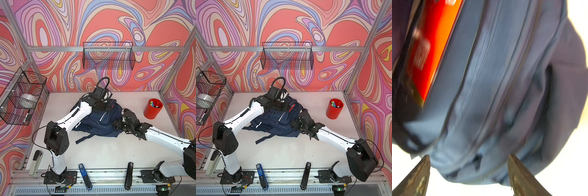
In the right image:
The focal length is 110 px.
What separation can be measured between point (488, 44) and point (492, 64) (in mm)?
18

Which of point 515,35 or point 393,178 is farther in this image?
point 393,178

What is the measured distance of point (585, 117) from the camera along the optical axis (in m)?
0.170

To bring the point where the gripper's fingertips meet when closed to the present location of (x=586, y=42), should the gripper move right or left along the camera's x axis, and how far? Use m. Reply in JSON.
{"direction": "right", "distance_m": 0.143}

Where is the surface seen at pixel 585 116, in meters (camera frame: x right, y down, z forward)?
(0.125, 0.022, 0.169)

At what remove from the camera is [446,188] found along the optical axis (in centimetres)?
23.9

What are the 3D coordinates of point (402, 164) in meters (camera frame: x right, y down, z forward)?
(-0.284, 0.203, 0.313)

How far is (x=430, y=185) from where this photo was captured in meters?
0.258

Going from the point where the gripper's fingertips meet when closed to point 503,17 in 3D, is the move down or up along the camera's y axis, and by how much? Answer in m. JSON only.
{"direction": "up", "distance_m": 0.119}

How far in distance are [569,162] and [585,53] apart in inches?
5.37

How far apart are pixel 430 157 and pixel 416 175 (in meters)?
0.095

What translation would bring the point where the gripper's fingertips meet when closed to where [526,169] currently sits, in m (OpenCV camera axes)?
(0.039, -0.006, -0.015)

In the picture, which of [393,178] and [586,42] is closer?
[586,42]

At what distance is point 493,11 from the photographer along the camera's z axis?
4.03 inches

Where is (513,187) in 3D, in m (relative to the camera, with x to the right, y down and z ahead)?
(0.017, 0.064, 0.089)

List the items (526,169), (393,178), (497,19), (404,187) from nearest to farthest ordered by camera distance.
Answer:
(404,187)
(526,169)
(497,19)
(393,178)

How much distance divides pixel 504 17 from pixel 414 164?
1.292 feet

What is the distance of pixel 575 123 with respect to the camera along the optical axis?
0.162 metres

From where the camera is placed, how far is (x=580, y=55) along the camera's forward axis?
162 mm

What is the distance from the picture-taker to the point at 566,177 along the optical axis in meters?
0.170

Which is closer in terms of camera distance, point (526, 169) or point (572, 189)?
point (526, 169)

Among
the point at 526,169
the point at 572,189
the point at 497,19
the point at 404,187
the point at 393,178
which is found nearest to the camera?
the point at 404,187

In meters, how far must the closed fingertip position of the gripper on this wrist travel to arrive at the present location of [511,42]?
0.105

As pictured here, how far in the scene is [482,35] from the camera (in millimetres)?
105

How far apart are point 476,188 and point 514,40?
0.800 ft

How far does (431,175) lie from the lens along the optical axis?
26.0cm

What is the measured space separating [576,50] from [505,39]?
0.358 ft
